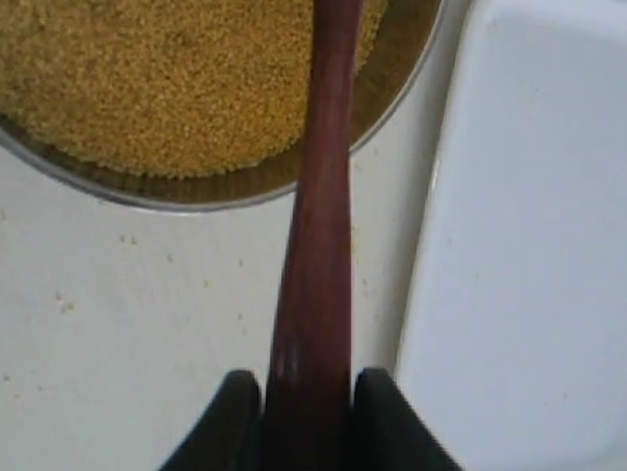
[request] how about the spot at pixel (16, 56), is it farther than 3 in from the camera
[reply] Yes.
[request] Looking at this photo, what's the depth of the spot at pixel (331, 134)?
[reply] 4.4 in.
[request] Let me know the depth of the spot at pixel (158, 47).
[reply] 7.1 in.
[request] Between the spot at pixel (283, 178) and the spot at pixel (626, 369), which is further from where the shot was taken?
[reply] The spot at pixel (626, 369).
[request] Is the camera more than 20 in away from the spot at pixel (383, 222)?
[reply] No.
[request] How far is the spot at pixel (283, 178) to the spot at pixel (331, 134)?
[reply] 3.1 in.
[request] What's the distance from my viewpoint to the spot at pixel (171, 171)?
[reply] 7.4 in.
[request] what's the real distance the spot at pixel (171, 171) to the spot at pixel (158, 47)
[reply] 1.3 in.
